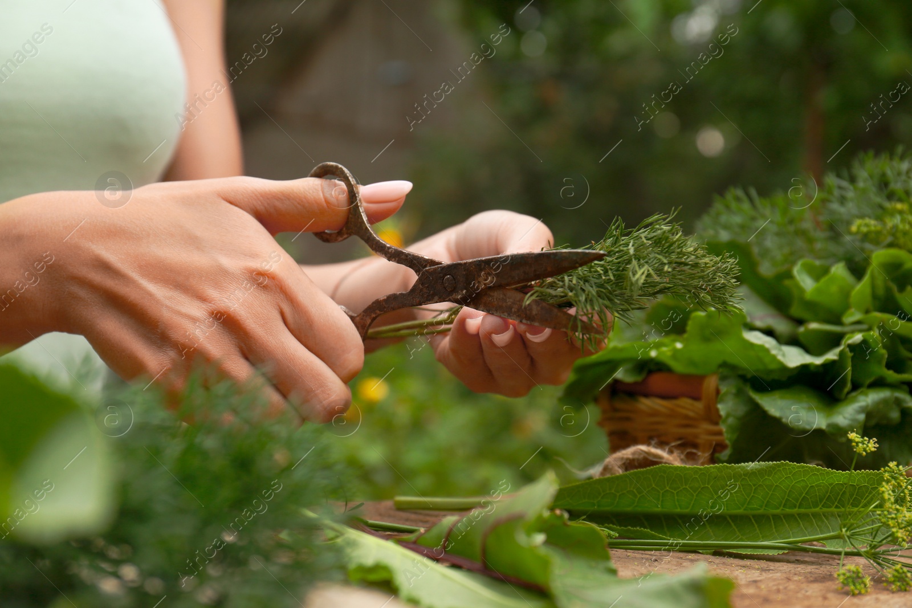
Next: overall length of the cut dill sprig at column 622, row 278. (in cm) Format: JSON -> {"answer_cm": 19.0}
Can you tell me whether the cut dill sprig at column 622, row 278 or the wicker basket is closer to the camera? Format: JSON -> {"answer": "cut dill sprig"}
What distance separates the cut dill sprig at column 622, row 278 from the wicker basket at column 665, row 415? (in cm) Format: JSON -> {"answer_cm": 16.7}
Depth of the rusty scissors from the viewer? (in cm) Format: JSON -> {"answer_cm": 46.1}
